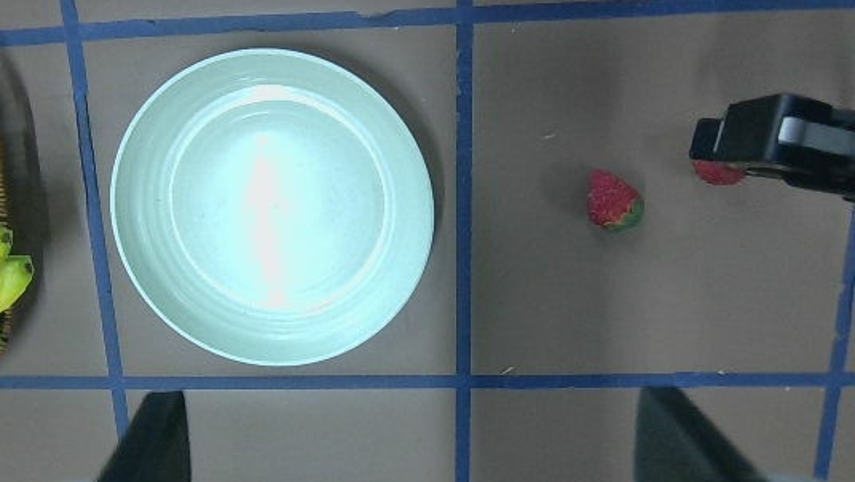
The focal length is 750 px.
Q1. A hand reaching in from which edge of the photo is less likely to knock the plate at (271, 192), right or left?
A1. Right

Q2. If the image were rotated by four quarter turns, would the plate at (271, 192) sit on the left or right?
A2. Left

